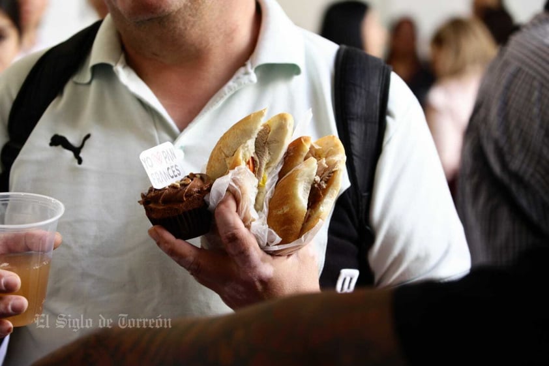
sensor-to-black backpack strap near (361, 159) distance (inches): 46.8
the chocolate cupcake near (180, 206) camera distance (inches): 41.2
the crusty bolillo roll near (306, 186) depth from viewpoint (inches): 41.3
